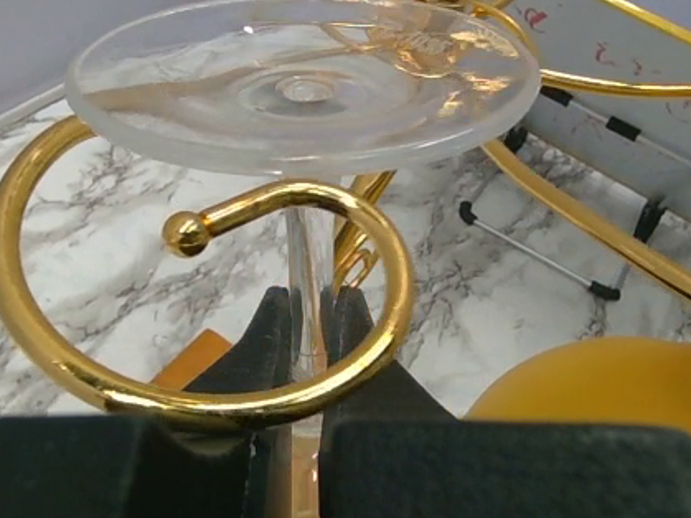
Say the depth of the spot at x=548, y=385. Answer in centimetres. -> About 16.9 centimetres
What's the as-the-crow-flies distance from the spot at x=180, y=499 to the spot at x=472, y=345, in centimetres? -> About 47.3 centimetres
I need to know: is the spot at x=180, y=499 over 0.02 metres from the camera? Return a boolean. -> True
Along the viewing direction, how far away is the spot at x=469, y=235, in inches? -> About 22.8 inches
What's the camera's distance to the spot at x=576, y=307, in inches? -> About 21.6 inches
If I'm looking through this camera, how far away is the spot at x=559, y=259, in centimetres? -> About 58.2 centimetres
